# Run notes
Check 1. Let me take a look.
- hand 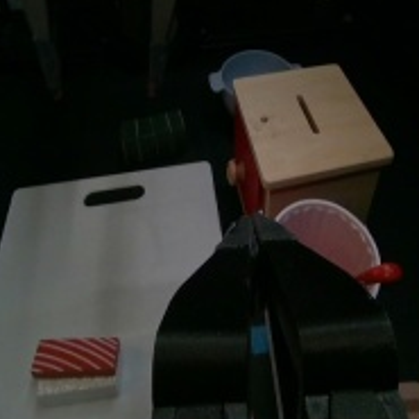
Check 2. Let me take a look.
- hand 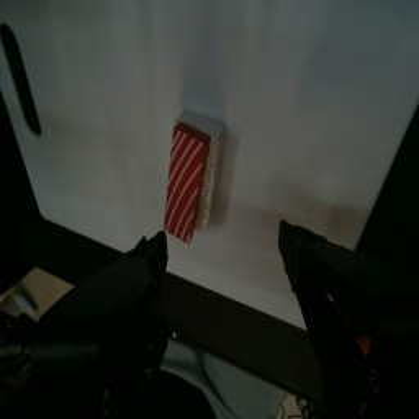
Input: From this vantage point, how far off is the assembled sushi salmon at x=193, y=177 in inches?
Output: 7.6 in
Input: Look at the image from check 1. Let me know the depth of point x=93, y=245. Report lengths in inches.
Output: 17.4 in
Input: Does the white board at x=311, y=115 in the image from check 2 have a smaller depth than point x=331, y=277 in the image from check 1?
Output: nope
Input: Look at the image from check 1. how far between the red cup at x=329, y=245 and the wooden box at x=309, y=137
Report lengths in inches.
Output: 3.7 in
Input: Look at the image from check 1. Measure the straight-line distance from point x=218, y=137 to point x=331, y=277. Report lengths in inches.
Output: 18.9 in
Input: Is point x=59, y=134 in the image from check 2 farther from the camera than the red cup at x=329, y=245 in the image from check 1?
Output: nope
